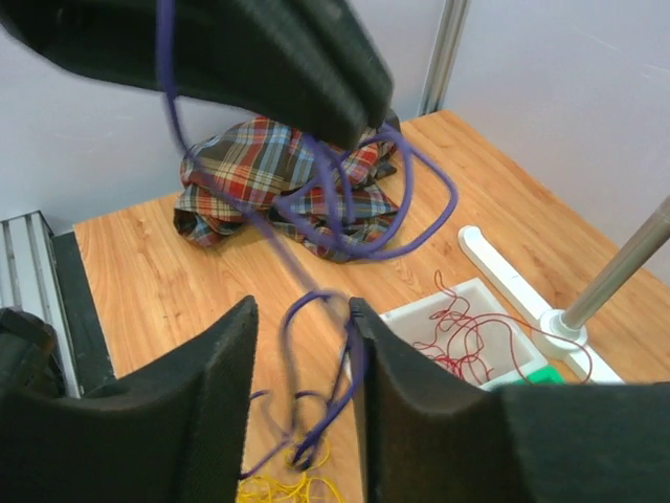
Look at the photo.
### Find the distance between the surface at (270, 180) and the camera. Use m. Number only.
0.583

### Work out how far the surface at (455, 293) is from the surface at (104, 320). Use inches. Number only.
16.6

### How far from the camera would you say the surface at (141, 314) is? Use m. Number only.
0.554

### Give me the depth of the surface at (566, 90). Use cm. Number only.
67.2

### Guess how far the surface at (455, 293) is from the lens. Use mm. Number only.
510

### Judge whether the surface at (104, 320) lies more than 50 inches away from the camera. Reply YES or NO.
NO

